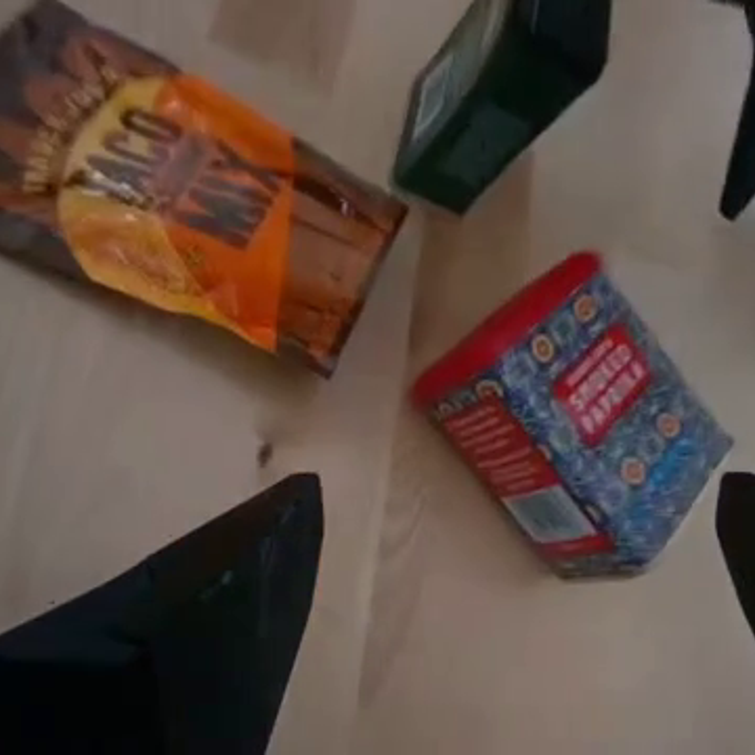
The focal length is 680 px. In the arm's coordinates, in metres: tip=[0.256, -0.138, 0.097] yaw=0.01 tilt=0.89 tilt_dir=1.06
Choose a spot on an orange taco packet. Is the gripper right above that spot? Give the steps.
Orange taco packet: at (82, 156)
Spot straight below the gripper: (312, 570)
Error right in the image ≈ -0.078 m
Error up in the image ≈ 0.103 m
Image right, in the arm's axes = (cos(yaw), sin(yaw)) = (cos(0.01), sin(0.01)) = (1.000, 0.010)
Image up, in the arm's axes = (-sin(yaw), cos(yaw)) = (-0.010, 1.000)
Move = error right × image right + error up × image up = -0.078 × (1.000, 0.010) + 0.103 × (-0.010, 1.000) = (-0.079, 0.102) m
Target = tip + move = (0.256, -0.138) + (-0.079, 0.102) = (0.177, -0.036) m
Length of the move = √((-0.079)² + 0.102²) = 0.129 m
Lined up (within 0.02 m)? 0.129 ≥ 0.02, so no
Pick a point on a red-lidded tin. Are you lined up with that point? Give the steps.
Red-lidded tin: at (563, 405)
Spot straight below the gripper: (312, 570)
Error right in the image ≈ 0.052 m
Error up in the image ≈ 0.043 m
Image right, in the arm's axes = (cos(yaw), sin(yaw)) = (cos(0.01), sin(0.01)) = (1.000, 0.010)
Image up, in the arm's axes = (-sin(yaw), cos(yaw)) = (-0.010, 1.000)
Move = error right × image right + error up × image up = 0.052 × (1.000, 0.010) + 0.043 × (-0.010, 1.000) = (0.052, 0.044) m
Target = tip + move = (0.256, -0.138) + (0.052, 0.044) = (0.308, -0.094) m
Length of the move = √(0.052² + 0.044²) = 0.068 m
Lined up (within 0.02 m)? 0.068 ≥ 0.02, so no
